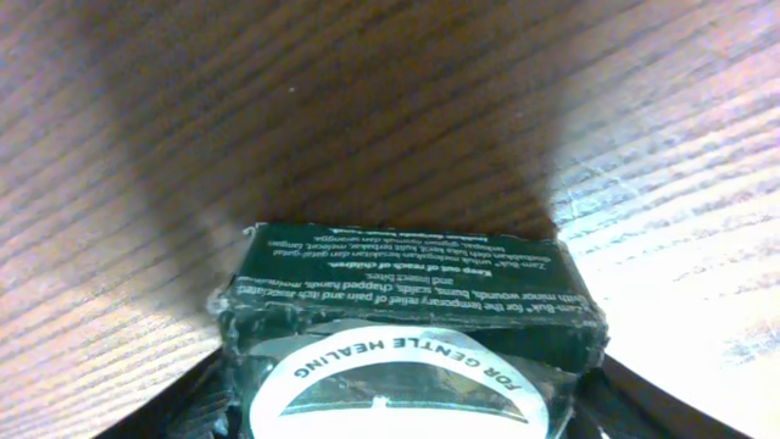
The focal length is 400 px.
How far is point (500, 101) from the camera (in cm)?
6.8
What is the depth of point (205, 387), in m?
0.07
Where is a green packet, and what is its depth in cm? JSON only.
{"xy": [418, 334], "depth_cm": 6.0}
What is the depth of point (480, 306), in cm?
6.3
